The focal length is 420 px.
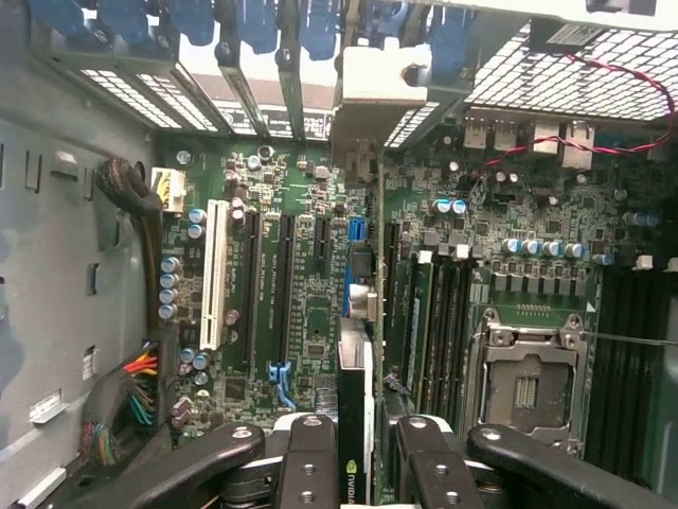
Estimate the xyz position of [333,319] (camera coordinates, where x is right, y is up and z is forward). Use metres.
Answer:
(-0.003, -0.037, 0.256)

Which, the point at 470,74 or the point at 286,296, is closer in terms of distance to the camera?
the point at 470,74

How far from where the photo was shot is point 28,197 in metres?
0.144

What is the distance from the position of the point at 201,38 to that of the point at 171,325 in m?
0.169

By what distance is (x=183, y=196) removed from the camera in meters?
0.244

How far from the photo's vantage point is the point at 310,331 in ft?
0.838

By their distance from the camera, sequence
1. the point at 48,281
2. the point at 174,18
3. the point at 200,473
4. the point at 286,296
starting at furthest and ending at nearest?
the point at 286,296
the point at 48,281
the point at 174,18
the point at 200,473

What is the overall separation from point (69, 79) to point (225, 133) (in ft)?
0.290

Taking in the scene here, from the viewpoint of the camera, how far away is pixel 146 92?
0.568 ft

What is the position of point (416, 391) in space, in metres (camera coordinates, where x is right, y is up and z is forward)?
(0.048, -0.082, 0.256)

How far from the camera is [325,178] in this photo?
0.251 meters

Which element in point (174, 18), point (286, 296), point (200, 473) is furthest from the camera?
point (286, 296)

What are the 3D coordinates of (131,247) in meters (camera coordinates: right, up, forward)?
(-0.112, 0.006, 0.226)

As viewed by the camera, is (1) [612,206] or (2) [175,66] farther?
(1) [612,206]

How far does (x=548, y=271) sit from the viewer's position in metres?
0.261

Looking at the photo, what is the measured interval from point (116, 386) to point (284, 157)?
15.1 cm

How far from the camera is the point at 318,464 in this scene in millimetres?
86

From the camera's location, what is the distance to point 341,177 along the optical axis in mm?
252

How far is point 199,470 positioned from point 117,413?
133mm

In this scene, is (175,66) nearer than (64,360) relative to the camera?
Yes

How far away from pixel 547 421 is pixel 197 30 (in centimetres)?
28.4

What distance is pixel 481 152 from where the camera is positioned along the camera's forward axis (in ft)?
0.823

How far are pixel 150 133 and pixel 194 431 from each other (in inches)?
7.04
